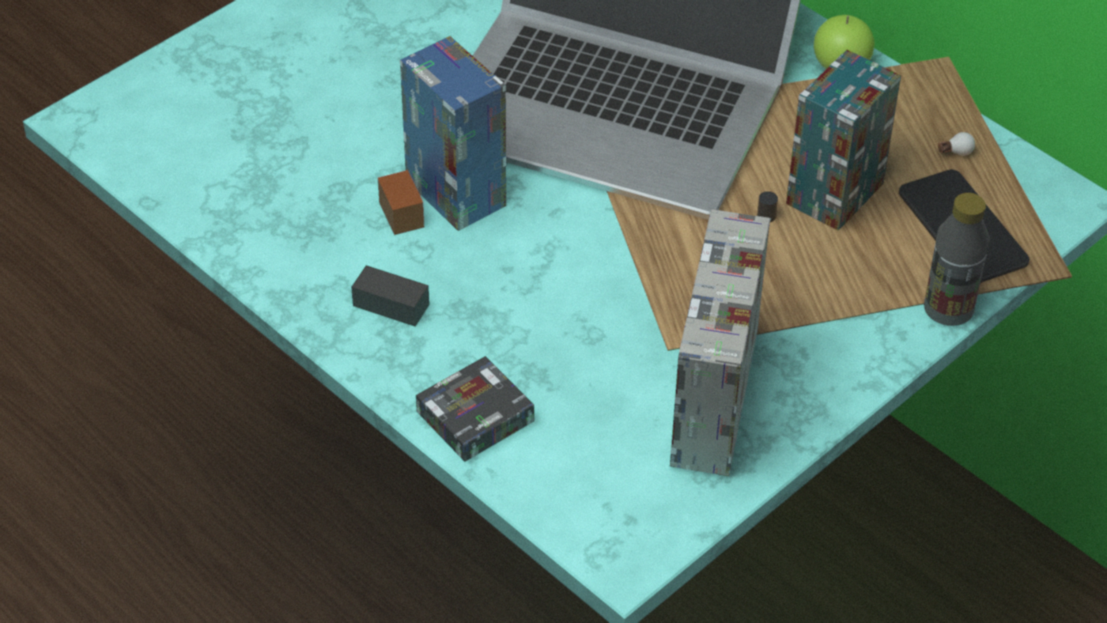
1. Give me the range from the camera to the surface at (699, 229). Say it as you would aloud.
two hundred thirty-six centimetres
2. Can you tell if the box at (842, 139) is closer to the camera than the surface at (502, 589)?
yes
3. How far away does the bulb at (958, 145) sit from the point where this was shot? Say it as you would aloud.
two hundred forty-three centimetres
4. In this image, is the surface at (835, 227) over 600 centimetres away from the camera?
no
